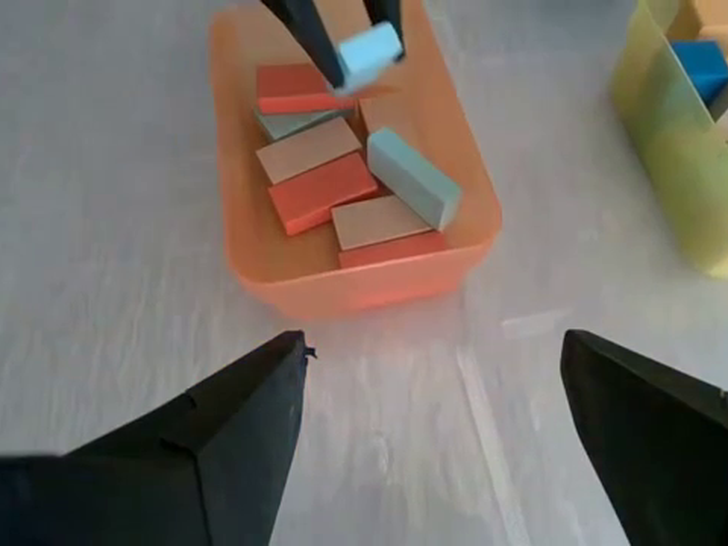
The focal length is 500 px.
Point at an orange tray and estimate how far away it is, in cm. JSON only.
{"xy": [352, 273], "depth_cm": 21.7}
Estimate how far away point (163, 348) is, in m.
0.27
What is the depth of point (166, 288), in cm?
28.2
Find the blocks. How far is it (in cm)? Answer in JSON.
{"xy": [338, 173], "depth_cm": 29.5}
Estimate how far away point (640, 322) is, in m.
0.28
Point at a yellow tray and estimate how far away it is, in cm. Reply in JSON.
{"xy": [686, 213], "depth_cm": 29.0}
